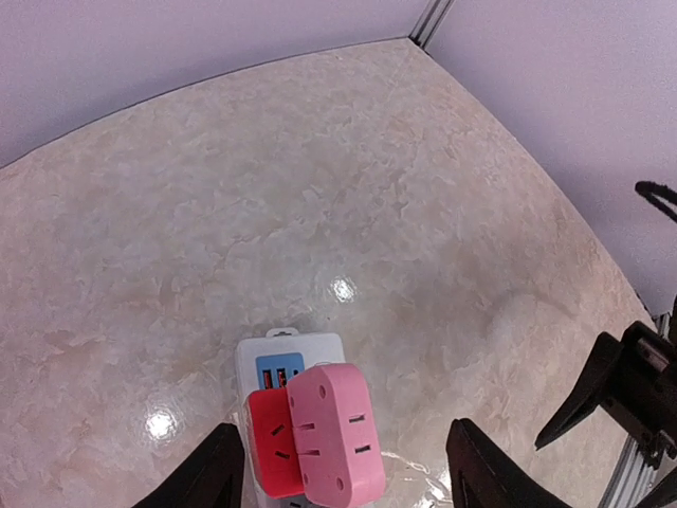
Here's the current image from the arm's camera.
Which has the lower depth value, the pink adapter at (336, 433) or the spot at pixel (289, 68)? the pink adapter at (336, 433)
